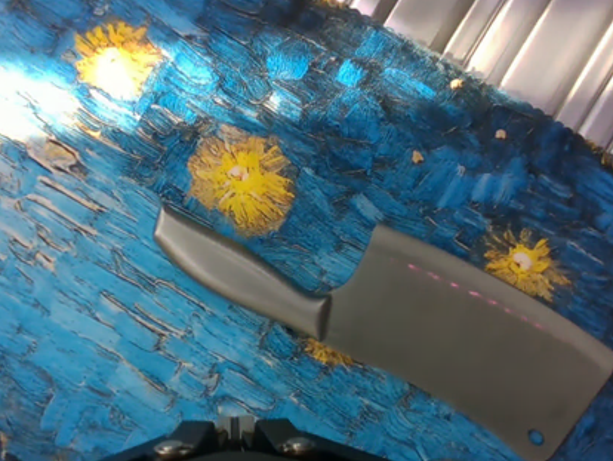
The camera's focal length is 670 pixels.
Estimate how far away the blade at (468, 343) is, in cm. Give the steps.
Actual span ≈ 16.6 cm
Edge pixels: (353, 277), (583, 410)
Span in the image = √((583 - 353)² + (410 - 277)²) = 266 px
Depth = focal length · actual span / span in the image = 670 · 16.6 / 266 = 41.8 cm
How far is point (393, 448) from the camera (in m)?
0.413
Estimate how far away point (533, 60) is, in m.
0.410
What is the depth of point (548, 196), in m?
0.413
